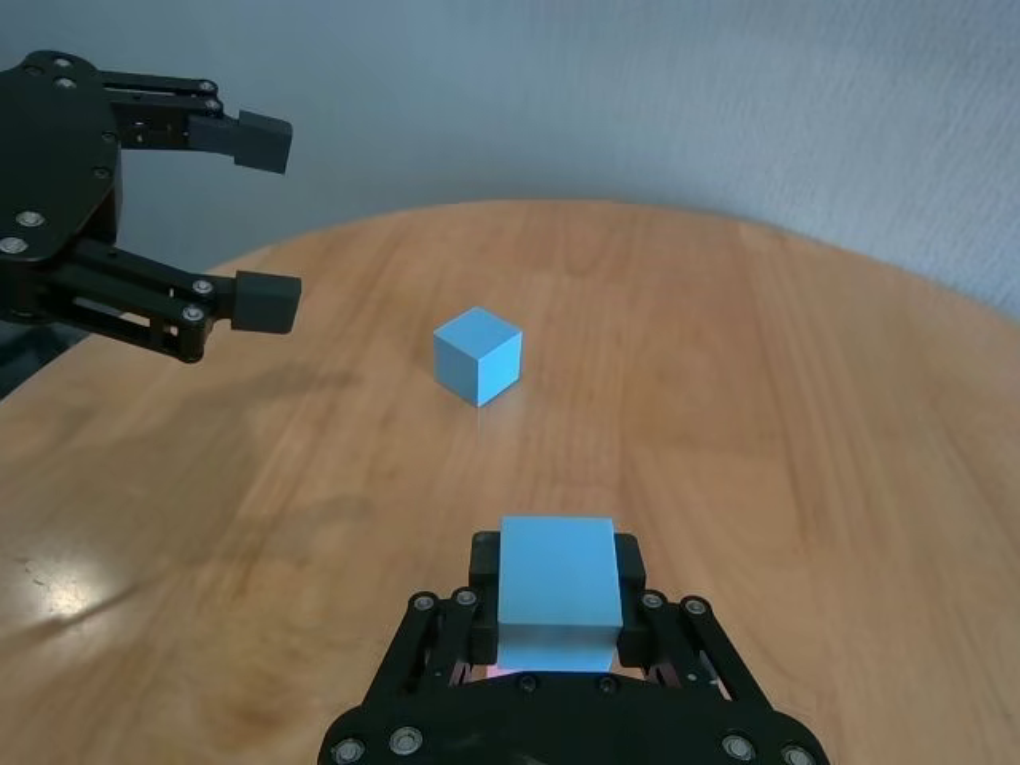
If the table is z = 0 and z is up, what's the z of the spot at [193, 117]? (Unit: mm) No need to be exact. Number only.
131
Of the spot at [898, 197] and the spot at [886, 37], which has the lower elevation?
spot at [898, 197]
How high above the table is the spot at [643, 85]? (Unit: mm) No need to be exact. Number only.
69
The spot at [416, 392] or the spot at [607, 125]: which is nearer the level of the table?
spot at [416, 392]
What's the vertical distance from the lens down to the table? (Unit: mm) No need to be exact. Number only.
210
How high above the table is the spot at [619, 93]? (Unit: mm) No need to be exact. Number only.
59
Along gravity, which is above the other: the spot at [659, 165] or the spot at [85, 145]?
spot at [85, 145]
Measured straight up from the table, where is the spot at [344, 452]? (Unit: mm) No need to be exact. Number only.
0
